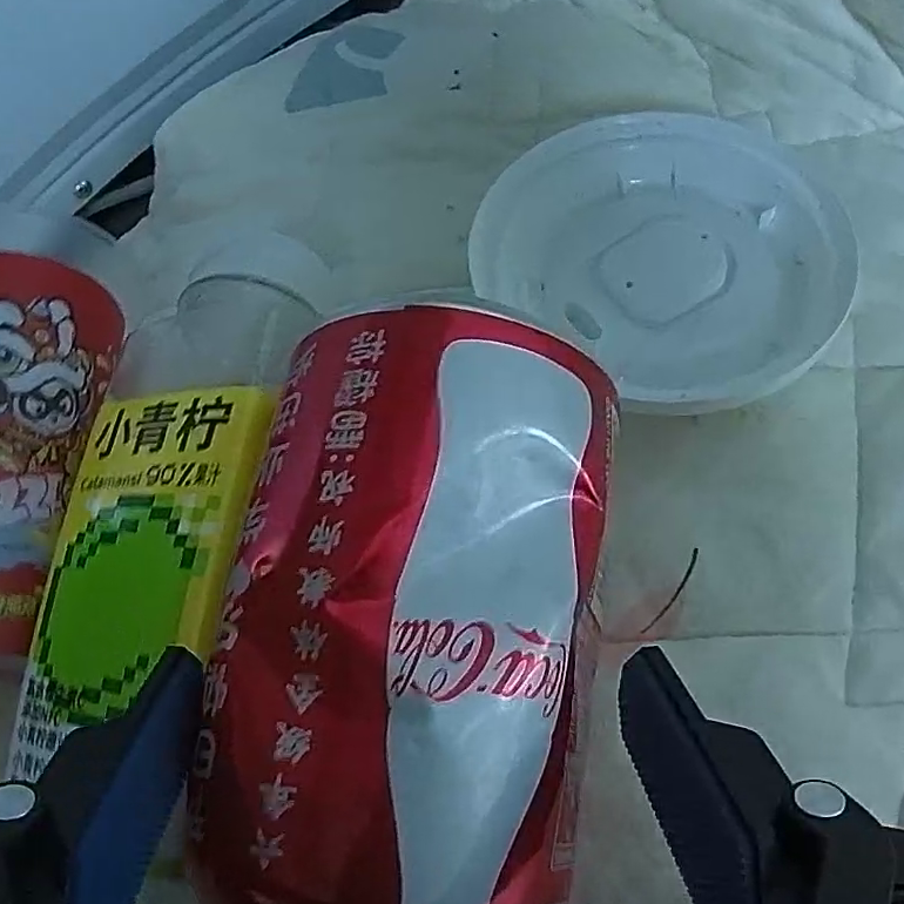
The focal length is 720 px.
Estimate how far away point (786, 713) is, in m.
0.123
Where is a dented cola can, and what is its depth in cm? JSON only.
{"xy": [446, 615], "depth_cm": 9.6}
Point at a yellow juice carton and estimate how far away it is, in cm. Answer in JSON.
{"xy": [135, 557], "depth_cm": 13.8}
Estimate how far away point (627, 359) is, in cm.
16.6
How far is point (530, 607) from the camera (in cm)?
9.9
